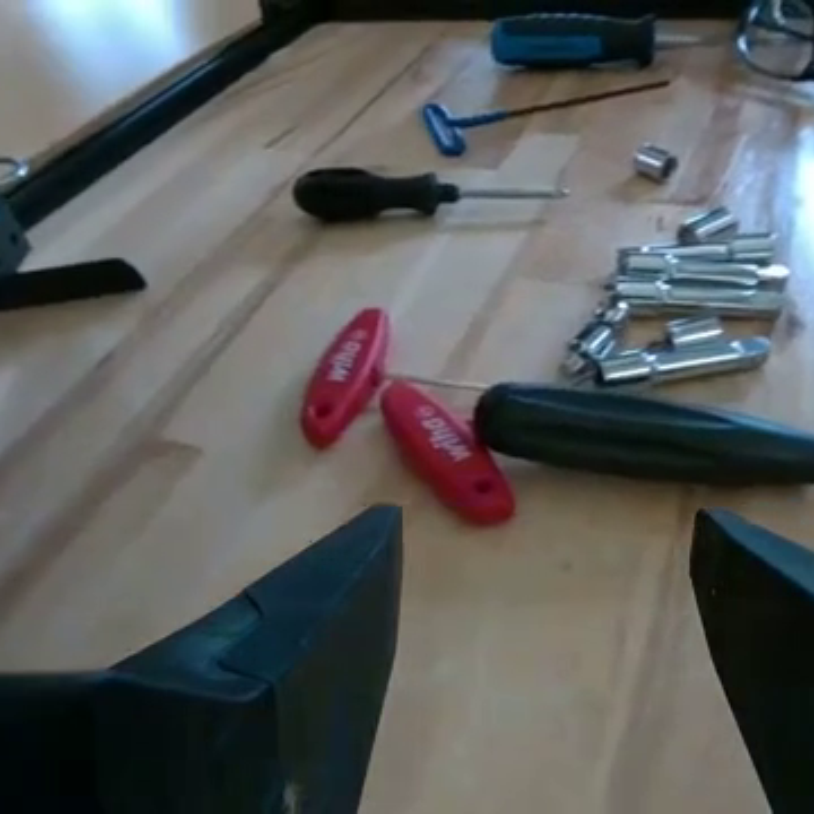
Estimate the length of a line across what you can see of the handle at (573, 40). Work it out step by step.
Actual size ~ 12.1 cm
Edges: (491, 40), (654, 40)
Apparent size = 654 - 491 = 163 px
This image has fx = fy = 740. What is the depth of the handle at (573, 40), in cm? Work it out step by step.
Depth = focal length * actual size / apparent size = 740 * 12.1 / 163 = 54.9 cm
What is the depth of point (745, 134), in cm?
44.6
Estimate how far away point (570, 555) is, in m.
0.243
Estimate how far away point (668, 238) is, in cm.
37.3
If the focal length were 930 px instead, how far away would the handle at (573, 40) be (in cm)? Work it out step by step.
Depth = focal length * actual size / apparent size = 930 * 12.1 / 163 = 69.0 cm
